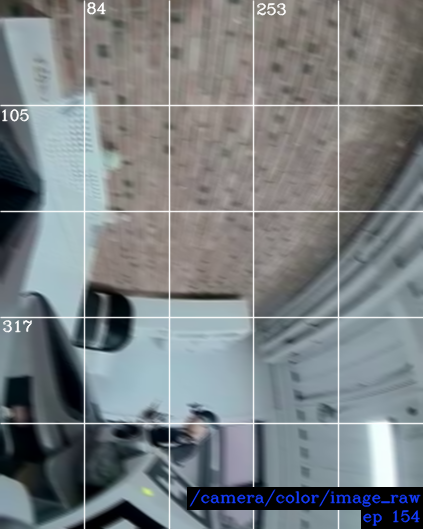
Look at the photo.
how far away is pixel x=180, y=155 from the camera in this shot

0.782 meters.

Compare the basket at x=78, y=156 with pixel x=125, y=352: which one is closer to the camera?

The basket at x=78, y=156.

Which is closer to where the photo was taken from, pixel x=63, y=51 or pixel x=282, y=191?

Pixel x=63, y=51.

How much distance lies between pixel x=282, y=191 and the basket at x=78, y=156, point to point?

0.934 meters.

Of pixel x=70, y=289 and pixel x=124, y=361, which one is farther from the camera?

Pixel x=124, y=361.

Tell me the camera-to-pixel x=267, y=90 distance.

0.615 meters.

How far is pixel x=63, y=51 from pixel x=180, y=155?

0.584 meters.

